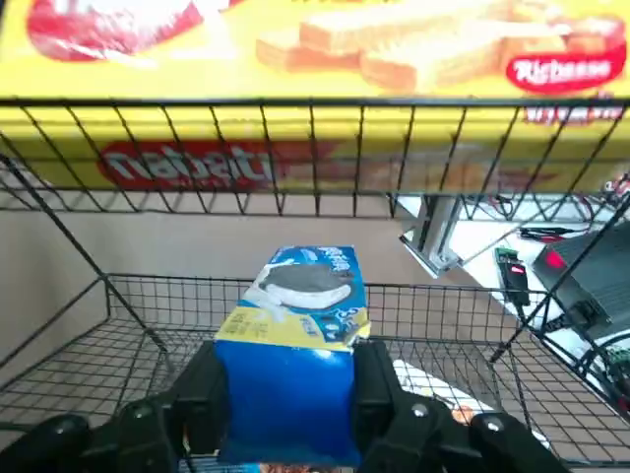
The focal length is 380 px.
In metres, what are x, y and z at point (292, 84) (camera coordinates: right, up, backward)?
(-0.007, 0.045, -0.109)

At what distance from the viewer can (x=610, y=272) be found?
1.522 feet

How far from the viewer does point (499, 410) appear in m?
0.412

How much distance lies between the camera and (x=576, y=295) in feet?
1.524

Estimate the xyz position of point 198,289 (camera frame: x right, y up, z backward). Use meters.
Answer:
(-0.165, -0.067, -0.524)

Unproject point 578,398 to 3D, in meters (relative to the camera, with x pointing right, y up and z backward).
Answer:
(0.290, -0.176, -0.420)

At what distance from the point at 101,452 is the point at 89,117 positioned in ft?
0.286

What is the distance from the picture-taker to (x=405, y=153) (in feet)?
0.346

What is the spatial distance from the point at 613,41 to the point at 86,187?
6.55 inches

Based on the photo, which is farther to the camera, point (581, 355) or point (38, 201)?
point (581, 355)

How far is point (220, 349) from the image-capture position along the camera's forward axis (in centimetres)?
12.7

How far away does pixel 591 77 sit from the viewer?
0.104m

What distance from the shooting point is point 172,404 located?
0.343 ft

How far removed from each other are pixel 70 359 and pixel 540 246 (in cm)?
65.6

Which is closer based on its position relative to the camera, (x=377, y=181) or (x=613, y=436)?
(x=377, y=181)

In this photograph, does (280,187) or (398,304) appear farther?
(398,304)

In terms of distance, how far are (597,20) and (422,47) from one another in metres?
0.051

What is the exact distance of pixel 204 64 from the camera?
11.2 cm

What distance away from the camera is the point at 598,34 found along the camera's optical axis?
4.23 inches

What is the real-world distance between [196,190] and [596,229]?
2.065 feet

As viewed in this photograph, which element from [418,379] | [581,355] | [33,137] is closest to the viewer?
[33,137]

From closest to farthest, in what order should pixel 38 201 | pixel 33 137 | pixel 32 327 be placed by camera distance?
pixel 33 137, pixel 38 201, pixel 32 327
